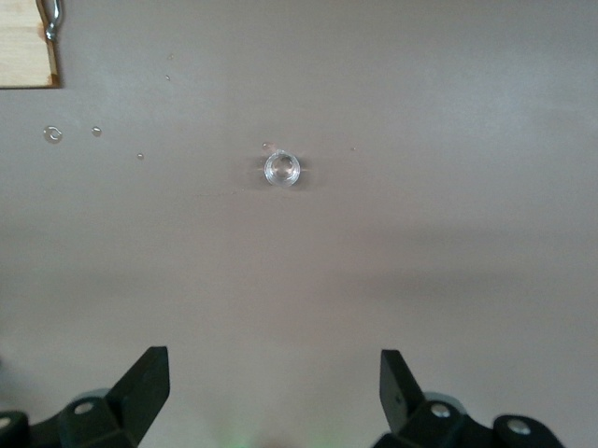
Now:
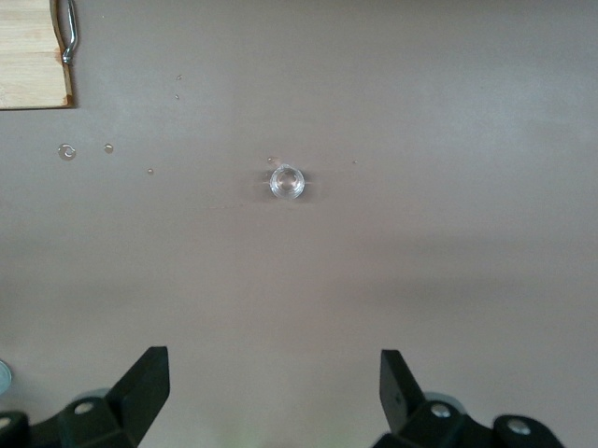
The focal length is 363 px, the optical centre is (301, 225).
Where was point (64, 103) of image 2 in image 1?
[49, 82]
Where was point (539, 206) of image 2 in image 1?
[543, 197]
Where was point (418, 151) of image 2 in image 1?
[419, 138]
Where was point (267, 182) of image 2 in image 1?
[262, 169]
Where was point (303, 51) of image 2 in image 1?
[300, 31]
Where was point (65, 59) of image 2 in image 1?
[49, 35]
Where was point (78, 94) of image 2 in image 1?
[63, 73]
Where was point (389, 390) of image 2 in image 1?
on the gripper
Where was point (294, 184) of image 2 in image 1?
[290, 171]
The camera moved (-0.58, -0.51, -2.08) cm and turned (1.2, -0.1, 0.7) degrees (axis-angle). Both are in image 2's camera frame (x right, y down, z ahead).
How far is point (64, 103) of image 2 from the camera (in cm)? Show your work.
Same point in image 1: (49, 82)
Lens distortion: small
With the camera's turn undone = (49, 82) rotated by (-1.2, 0.1, -0.7) degrees = (50, 94)
Parallax in x = 50 - 64 = -14 px
Pixels from centre = 50 - 301 = -251 px
Depth = (focal length · move right - pixels from centre · move ahead) / parallax = (363 · (-0.58) - (-251) · (-2.08)) / (-14) = (-210.54 - 522.08) / (-14) = -732.62 / (-14) = 52.3 cm
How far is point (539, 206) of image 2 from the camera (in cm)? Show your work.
Same point in image 1: (543, 197)
Lens distortion: small
With the camera's turn undone = (543, 197) rotated by (-1.2, 0.1, -0.7) degrees = (543, 202)
Parallax in x = 543 - 539 = 4 px, too small to triangulate
Depth by eye ≈ 59.8 cm
